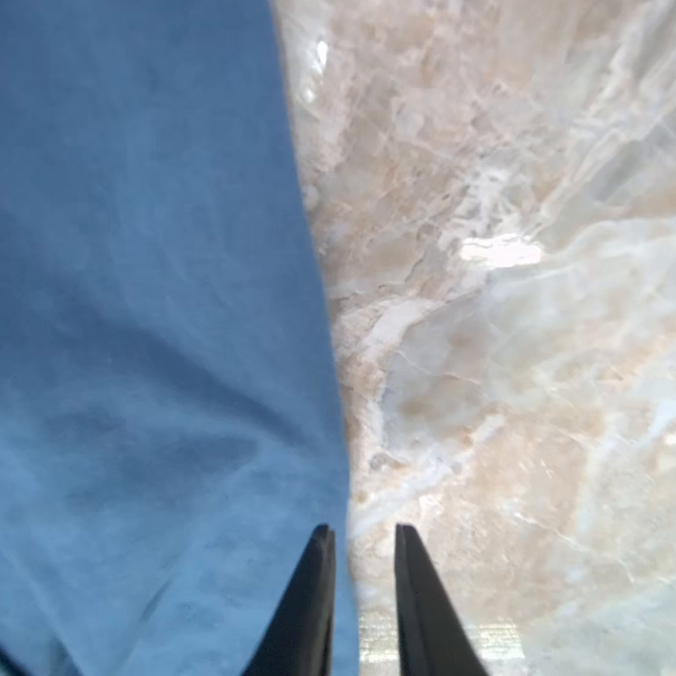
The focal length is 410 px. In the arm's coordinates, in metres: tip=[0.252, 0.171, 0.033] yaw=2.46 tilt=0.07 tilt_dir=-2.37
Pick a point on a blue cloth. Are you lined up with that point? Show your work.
Blue cloth: pixel (85, 463)
Where the gripper would land: (378, 469)
Error right in the picture ≈ -0.079 m
Error up in the picture ≈ 0.007 m
Picture right, in the arm's axes = (cos(yaw), sin(yaw)) = (cos(2.46), sin(2.46)) = (-0.777, 0.630)
Picture up, in the arm's axes = (-sin(yaw), cos(yaw)) = (-0.630, -0.777)
Move = error right × picture right + error up × picture up = -0.079 × (-0.777, 0.630) + 0.007 × (-0.630, -0.777) = (0.057, -0.055) m
Target = tip + move = (0.252, 0.171) + (0.057, -0.055) = (0.309, 0.116) m
Distance to move = √(0.057² + (-0.055)²) = 0.079 m
Lined up (within 0.02 m)? 0.079 ≥ 0.02, so no
